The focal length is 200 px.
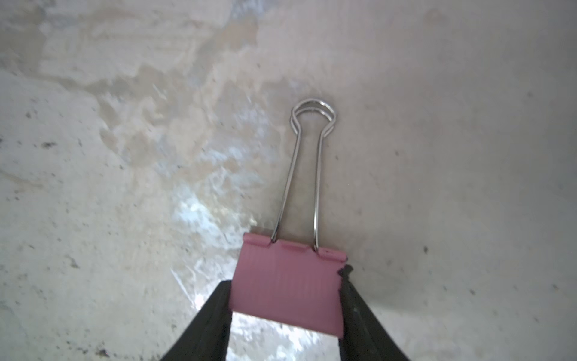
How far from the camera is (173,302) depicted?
11.5 cm

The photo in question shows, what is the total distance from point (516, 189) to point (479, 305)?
0.053 m

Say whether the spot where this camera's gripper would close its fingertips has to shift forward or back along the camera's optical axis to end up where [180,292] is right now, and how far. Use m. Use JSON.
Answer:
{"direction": "forward", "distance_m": 0.019}

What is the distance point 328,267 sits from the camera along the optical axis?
93mm

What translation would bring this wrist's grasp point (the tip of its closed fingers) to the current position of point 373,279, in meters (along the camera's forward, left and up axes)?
(0.007, -0.044, 0.004)

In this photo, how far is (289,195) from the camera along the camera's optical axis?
10.3cm

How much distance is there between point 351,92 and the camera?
96 mm

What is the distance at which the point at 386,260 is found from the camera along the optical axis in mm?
100

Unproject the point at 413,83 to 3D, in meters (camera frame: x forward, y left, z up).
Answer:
(0.093, -0.059, 0.041)

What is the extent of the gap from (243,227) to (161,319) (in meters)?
0.072

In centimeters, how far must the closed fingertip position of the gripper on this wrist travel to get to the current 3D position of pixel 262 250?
2.2

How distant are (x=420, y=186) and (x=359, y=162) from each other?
0.031m

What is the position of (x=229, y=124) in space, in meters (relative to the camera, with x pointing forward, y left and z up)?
(0.104, 0.028, 0.026)

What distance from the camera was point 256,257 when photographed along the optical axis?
0.312ft

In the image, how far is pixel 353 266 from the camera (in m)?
0.102

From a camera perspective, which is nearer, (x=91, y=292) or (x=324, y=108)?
(x=324, y=108)

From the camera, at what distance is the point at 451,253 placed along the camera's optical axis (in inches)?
3.82

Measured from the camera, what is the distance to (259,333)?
11.1 cm

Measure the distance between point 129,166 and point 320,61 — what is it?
0.374 ft

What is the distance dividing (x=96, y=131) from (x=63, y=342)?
0.124 m

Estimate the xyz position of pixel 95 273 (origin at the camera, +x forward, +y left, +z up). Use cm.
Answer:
(11.9, 11.2, -5.2)

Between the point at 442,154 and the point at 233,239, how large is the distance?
0.110 meters

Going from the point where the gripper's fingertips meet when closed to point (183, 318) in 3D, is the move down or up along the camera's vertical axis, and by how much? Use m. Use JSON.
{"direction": "down", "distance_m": 0.023}

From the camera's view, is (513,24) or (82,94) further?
(82,94)

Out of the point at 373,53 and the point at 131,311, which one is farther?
the point at 131,311
